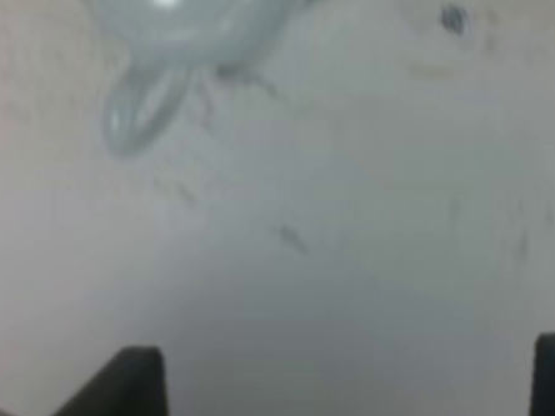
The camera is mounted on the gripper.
How far from the camera would you say the point at (235, 217) is? Measure in inches. Round it. -> 12 inches
Which object, the point at (345, 81) or the point at (25, 201), has more distance to the camera? -> the point at (25, 201)
Say the depth of the point at (233, 71). Measure in inches. Round it. -> 11 inches
What distance is the point at (314, 247) from the camera at? Measure in inches. Round it. -> 12 inches
I want to know how far the point at (514, 244) is from the camera. Measure in inches. Round it. -> 11 inches
Tell me the distance between the camera and the point at (313, 267). Measure in inches. Round it. -> 12 inches
